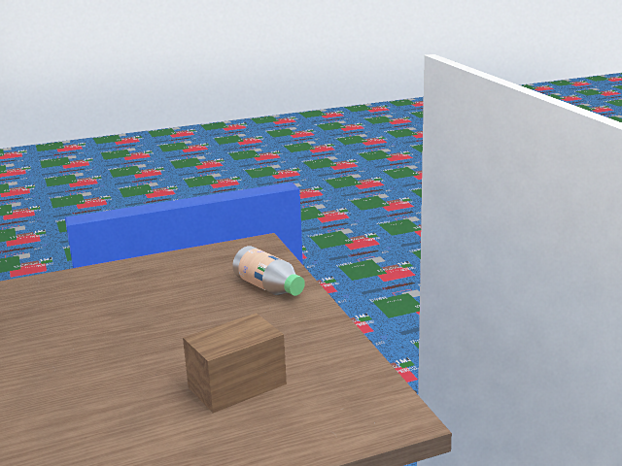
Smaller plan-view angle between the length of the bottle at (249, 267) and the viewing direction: 41 degrees
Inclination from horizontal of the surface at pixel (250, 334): 0 degrees
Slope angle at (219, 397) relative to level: 90 degrees
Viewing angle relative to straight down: 67 degrees
